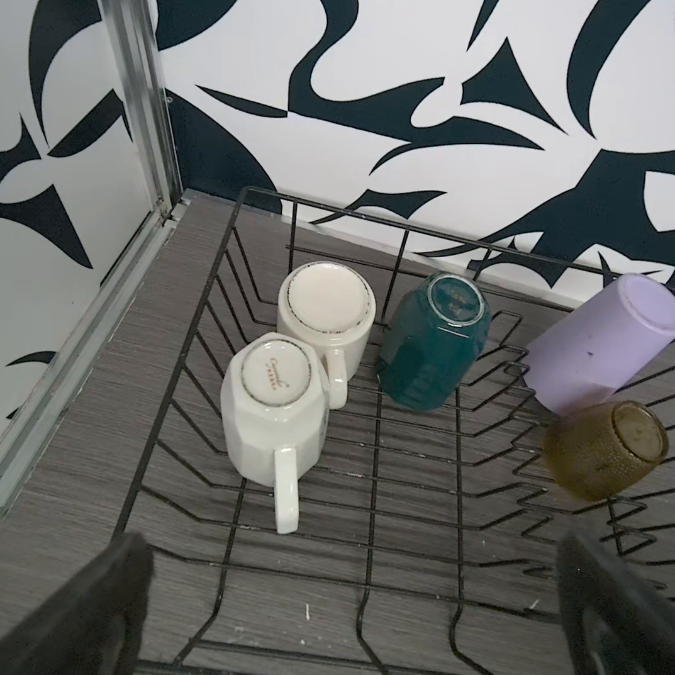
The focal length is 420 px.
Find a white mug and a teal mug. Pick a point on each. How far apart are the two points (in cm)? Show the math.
White mug: at (328, 301), depth: about 34.0 cm
Teal mug: at (436, 329), depth: about 31.8 cm
Difference in the image plane: about 8.6 cm
Depth difference = 34.0 - 31.8 = 2.2 cm
Total distance = sqrt(difference in the image plane^2 + depth difference^2) = sqrt(8.6^2 + 2.2^2) = 8.9 cm
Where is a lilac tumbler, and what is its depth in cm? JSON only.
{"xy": [583, 358], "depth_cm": 37.8}
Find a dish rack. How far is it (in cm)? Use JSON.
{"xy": [399, 605], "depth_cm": 32.9}
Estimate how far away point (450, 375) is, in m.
0.351
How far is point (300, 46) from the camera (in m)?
0.410
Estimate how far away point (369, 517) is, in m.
0.353
